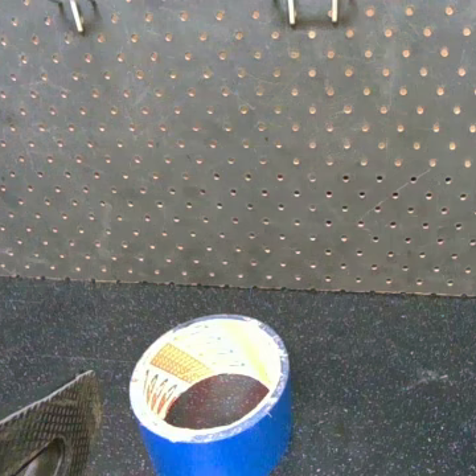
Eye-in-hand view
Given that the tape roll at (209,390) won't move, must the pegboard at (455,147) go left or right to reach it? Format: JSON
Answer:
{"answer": "left"}
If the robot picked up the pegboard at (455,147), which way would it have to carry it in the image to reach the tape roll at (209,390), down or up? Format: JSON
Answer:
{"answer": "down"}
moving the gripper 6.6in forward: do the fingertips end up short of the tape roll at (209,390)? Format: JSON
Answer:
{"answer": false}
